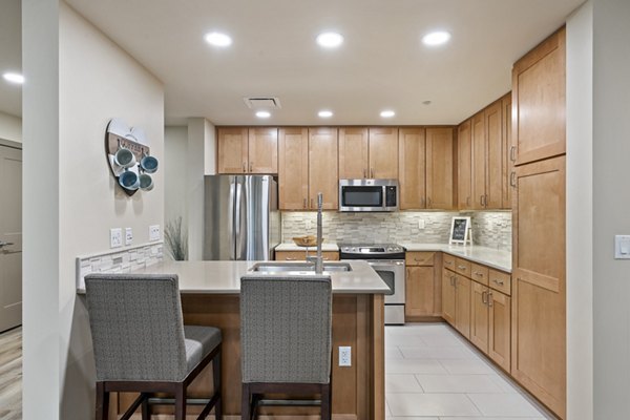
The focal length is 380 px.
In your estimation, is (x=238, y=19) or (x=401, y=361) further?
(x=401, y=361)

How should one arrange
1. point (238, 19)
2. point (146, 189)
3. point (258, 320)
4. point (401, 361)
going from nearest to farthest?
point (258, 320) → point (238, 19) → point (146, 189) → point (401, 361)

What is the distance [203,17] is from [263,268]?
1.70 meters

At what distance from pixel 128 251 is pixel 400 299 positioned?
2937 mm

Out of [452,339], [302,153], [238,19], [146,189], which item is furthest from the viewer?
[302,153]

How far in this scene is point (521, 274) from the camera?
2.59 meters

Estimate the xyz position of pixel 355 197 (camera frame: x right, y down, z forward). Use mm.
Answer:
(489, -146, 4562)

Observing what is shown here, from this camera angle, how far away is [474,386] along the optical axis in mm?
2791

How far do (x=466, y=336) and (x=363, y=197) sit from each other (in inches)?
73.4

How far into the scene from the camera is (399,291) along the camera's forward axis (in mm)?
4297

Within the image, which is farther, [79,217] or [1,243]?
[1,243]

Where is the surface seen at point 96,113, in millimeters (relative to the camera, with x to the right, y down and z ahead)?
(-1268, -557, 2184)

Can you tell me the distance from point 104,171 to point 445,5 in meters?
2.14

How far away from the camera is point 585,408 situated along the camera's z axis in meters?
1.95

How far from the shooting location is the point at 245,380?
5.84 feet

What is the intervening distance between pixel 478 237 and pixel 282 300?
3.63 m

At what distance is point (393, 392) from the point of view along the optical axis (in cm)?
270

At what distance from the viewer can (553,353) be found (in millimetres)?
2238

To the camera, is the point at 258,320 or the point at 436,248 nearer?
the point at 258,320

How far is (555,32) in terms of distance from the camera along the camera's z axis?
222 cm

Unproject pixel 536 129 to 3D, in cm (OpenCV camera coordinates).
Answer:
(142, -52, 242)

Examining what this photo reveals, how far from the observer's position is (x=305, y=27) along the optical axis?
221 cm

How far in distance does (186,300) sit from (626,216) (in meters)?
2.46
